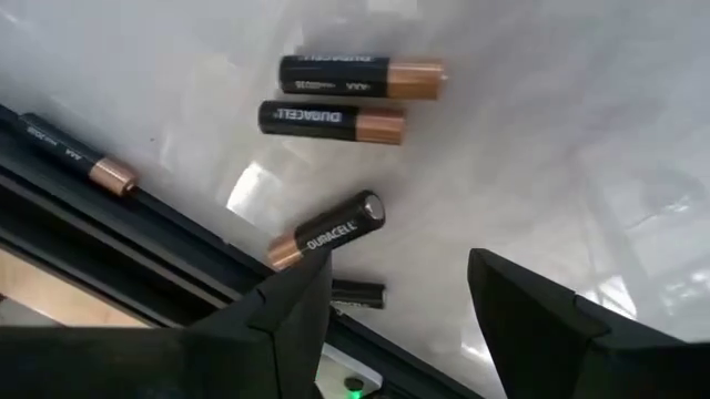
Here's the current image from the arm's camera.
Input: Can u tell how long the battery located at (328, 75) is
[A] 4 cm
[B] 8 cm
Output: [A]
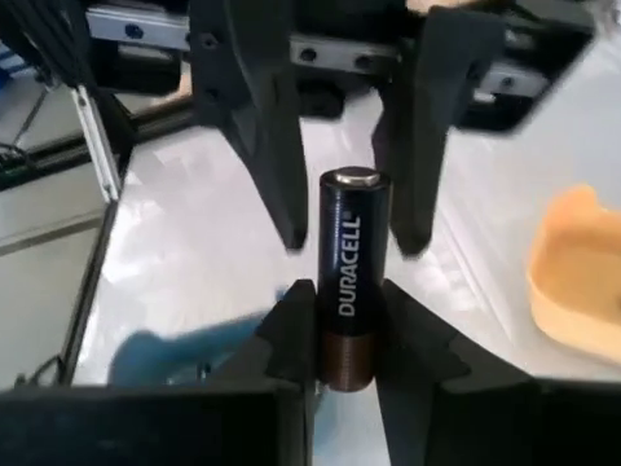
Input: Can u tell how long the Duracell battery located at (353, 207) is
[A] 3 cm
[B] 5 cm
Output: [B]
